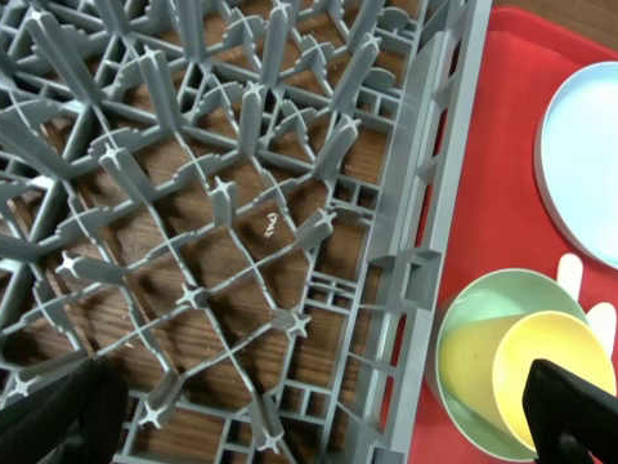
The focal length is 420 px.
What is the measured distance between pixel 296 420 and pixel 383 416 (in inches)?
2.54

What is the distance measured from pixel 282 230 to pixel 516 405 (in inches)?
6.98

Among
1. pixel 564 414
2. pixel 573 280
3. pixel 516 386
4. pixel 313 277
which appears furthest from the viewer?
pixel 573 280

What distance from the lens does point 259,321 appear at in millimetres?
281

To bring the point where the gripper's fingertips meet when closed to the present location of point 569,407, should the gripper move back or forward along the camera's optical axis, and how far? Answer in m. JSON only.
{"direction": "back", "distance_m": 0.020}

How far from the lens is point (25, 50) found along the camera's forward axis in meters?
0.272

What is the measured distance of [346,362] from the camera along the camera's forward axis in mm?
280

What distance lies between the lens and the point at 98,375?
87 millimetres

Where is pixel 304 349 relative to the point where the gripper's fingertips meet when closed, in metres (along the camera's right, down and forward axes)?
(-0.006, 0.046, 0.188)

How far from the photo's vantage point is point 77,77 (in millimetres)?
242

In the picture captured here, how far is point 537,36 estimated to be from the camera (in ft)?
1.169

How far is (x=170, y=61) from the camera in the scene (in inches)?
11.20

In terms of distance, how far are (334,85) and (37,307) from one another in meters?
0.240

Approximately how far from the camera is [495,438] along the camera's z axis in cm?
26.1

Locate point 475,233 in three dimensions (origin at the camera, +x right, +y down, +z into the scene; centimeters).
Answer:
(13.0, 0.2, 32.0)

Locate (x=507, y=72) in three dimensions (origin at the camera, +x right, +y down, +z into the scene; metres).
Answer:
(0.171, -0.137, 0.351)

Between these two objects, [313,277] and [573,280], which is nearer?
[313,277]

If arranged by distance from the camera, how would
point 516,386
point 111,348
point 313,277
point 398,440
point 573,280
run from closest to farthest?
point 398,440 < point 516,386 < point 111,348 < point 313,277 < point 573,280

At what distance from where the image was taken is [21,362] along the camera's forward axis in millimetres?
254

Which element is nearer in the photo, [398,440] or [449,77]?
[398,440]

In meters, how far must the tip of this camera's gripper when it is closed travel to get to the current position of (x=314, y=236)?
0.141

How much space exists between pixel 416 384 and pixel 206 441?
0.486 feet

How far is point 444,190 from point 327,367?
146 millimetres

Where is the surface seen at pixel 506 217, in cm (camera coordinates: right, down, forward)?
(15.8, -1.2, 32.8)

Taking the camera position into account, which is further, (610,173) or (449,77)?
(610,173)

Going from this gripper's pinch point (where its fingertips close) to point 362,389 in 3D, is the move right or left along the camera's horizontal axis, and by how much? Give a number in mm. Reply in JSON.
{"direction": "right", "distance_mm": 29}

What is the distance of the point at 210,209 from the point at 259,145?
0.055 m
